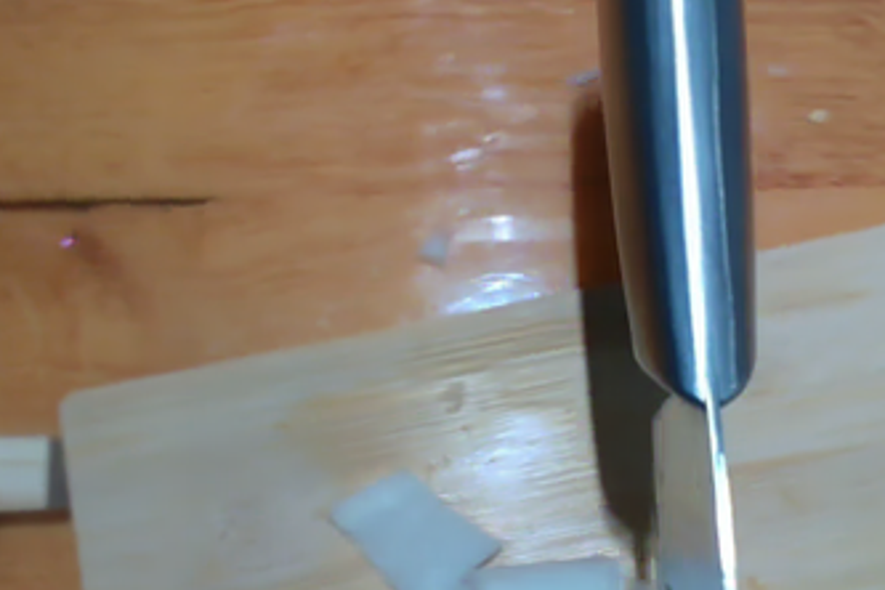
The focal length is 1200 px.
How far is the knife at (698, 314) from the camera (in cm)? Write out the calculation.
Actual size ~ 1.8 cm
Edges: (630, 318), (750, 312)
Size in the image = sqrt((750 - 630)**2 + (318 - 312)**2) = 120 px
Depth = focal length * actual size / size in the image = 1200 * 1.8 / 120 = 18.0 cm
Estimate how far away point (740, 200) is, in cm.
17.7
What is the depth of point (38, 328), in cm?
33.3
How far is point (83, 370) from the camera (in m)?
0.33
